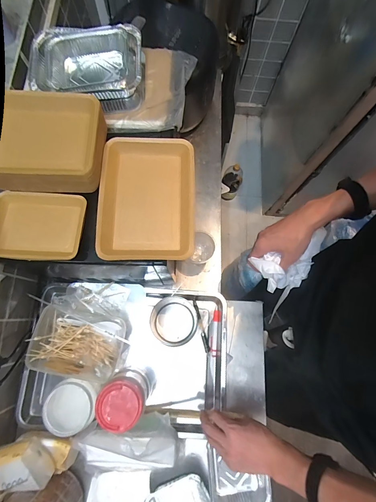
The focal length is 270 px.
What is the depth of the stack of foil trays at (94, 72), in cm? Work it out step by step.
Endpoints: (28, 68), (144, 68)
Actual size: about 24.7 cm
Apparent size = 144 - 28 = 116 px
Depth = focal length * actual size / apparent size = 270 * 24.7 / 116 = 57.5 cm
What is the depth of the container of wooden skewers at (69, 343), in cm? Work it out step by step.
Endpoints: (32, 334), (120, 356)
Actual size: about 21.8 cm
Apparent size = sqrt((120 - 32)^2 + (356 - 334)^2) = 91 px
Depth = focal length * actual size / apparent size = 270 * 21.8 / 91 = 64.7 cm
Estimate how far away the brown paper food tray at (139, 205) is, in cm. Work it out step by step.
Endpoints: (144, 138), (144, 260)
Actual size: about 23.7 cm
Apparent size = 260 - 138 = 122 px
Depth = focal length * actual size / apparent size = 270 * 23.7 / 122 = 52.5 cm
